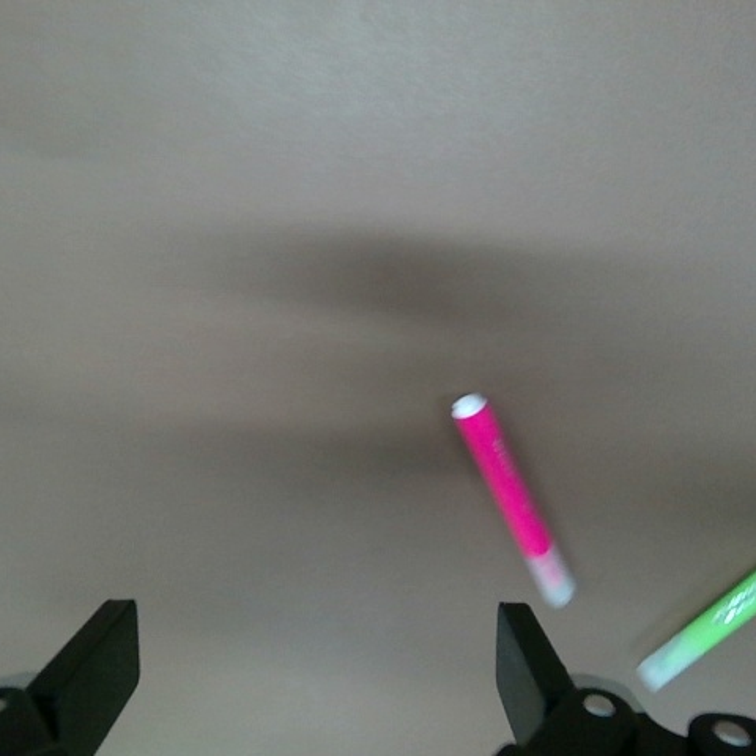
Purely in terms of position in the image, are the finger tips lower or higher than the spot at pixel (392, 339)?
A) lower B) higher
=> A)
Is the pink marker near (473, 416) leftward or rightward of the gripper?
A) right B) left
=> A)
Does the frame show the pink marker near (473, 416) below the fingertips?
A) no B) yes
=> A)
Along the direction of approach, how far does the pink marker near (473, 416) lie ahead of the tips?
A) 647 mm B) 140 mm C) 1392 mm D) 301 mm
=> B)
